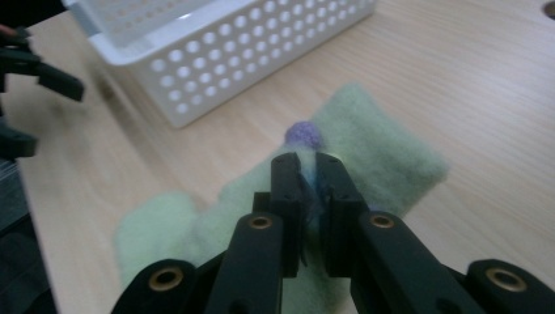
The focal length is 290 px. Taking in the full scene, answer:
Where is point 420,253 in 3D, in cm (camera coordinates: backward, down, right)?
(-5.7, 1.9, 2.9)

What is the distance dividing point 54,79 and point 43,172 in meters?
0.090

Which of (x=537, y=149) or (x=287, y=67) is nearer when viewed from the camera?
(x=537, y=149)

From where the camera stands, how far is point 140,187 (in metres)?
0.235

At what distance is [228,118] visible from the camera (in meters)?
0.265

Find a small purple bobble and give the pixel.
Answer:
(301, 135)

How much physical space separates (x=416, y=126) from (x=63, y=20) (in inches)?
20.82

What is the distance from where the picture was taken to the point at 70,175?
0.833ft

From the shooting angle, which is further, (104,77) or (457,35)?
(104,77)

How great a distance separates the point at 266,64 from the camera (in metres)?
0.275

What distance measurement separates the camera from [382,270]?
5.5cm

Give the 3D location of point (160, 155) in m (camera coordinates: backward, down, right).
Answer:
(-0.252, -0.002, -0.103)

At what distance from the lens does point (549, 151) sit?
0.659ft

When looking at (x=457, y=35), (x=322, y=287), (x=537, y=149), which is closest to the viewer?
(x=322, y=287)

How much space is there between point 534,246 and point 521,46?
7.89 inches

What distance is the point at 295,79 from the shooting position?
0.930 ft

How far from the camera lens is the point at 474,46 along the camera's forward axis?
0.899 ft

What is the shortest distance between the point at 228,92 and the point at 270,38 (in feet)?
0.205
